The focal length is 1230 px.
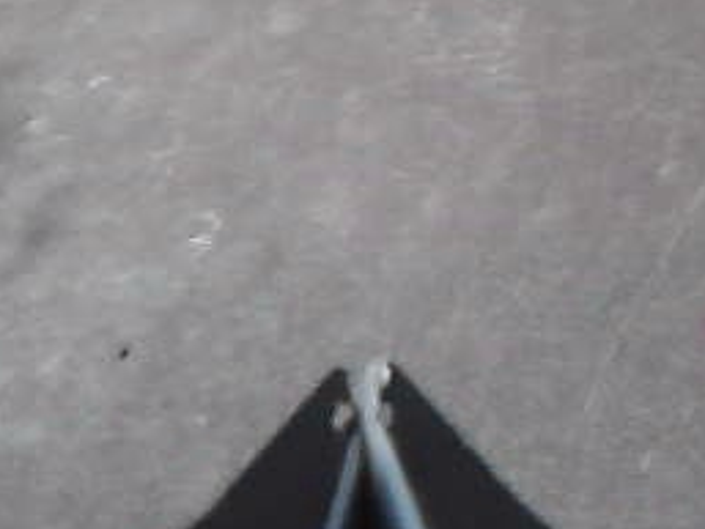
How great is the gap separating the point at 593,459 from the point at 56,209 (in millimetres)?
209

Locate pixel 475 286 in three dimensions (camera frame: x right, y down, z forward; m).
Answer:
(0.033, 0.006, 0.331)

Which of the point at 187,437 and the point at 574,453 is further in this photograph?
the point at 187,437

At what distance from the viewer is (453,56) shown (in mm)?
429

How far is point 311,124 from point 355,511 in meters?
0.312

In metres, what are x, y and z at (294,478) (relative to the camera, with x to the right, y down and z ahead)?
(-0.005, 0.017, 0.102)

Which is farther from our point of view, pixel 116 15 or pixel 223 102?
pixel 116 15

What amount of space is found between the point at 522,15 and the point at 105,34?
17.8 cm

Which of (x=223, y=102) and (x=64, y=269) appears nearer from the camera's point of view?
(x=64, y=269)

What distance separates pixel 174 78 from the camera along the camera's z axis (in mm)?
463

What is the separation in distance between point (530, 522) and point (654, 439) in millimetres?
190

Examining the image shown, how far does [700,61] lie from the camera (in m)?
0.390

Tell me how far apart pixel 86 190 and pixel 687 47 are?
20.4cm

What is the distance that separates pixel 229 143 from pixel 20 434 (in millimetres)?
132

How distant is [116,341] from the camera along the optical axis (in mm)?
348

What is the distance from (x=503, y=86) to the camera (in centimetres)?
40.6

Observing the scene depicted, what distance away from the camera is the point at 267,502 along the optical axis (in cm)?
9.8

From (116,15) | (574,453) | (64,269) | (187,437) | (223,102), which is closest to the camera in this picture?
(574,453)

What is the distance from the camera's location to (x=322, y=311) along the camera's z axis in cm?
33.7

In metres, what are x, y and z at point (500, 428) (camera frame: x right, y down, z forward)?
(0.034, 0.038, 0.290)

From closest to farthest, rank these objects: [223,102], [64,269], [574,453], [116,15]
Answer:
[574,453] < [64,269] < [223,102] < [116,15]

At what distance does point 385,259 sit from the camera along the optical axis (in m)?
0.349

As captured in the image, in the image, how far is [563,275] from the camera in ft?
1.068
